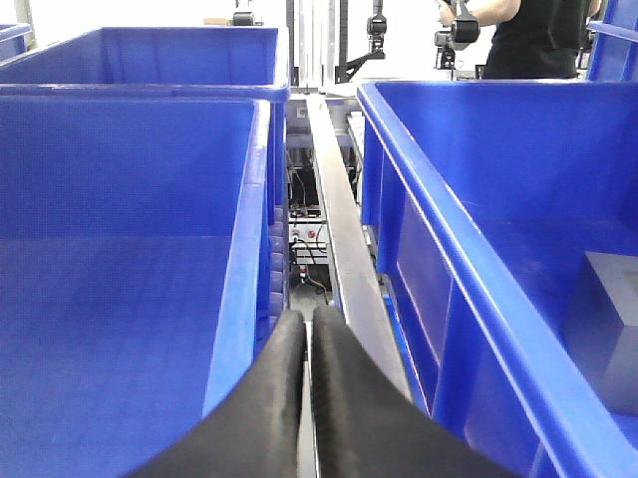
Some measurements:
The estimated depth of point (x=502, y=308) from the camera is 20 cm.
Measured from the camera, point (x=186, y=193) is 53 cm away.
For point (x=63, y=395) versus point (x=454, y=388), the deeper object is point (x=63, y=395).
